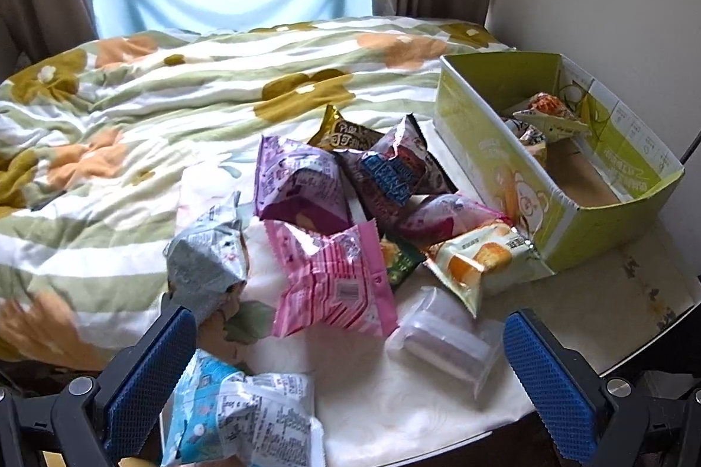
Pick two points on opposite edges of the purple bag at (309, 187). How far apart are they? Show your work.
Actual span ≈ 10.7 cm
Edge pixels: (255, 173), (346, 197)
Span in the image = √((346 − 255)² + (197 − 173)²) = 94 px
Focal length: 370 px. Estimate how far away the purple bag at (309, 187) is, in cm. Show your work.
Depth = focal length × actual span / span in the image = 370 × 10.7 / 94 = 42.1 cm
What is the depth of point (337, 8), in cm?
145.0
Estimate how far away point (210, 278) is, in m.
0.32
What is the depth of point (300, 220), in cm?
40.1
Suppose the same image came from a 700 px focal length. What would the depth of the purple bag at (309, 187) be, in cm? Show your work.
Depth = focal length × actual span / span in the image = 700 × 10.7 / 94 = 79.7 cm
